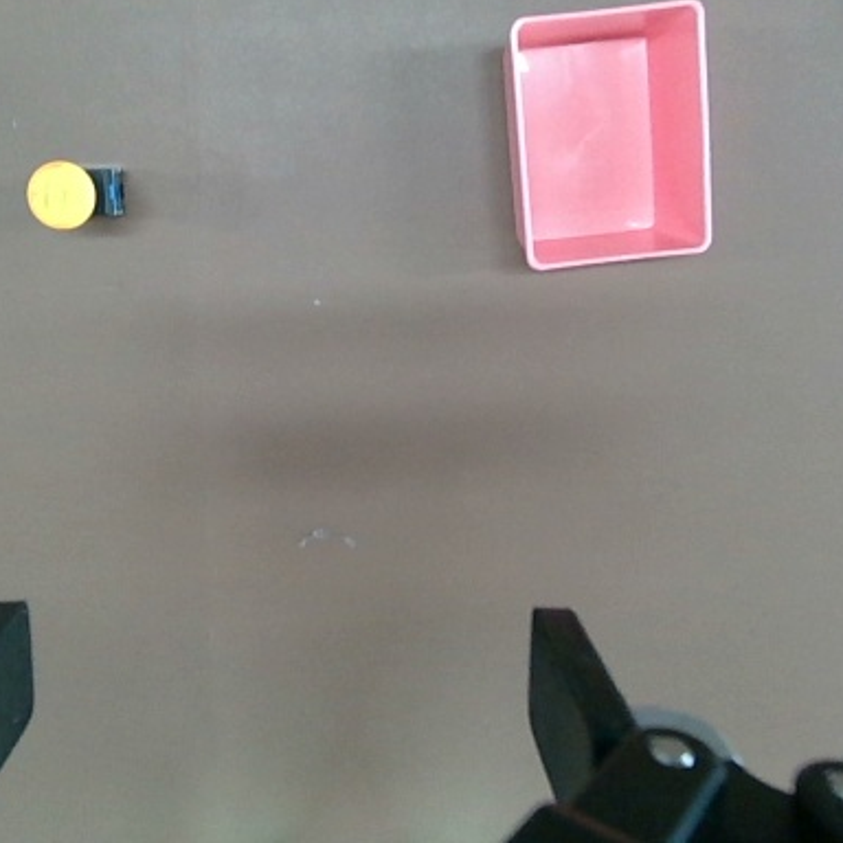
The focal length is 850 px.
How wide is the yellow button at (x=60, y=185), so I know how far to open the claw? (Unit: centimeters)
3.9 cm
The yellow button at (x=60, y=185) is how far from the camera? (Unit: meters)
0.479 m
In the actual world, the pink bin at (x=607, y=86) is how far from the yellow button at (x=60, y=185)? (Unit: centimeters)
34.4 cm
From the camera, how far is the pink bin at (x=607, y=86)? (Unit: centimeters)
54.6 cm
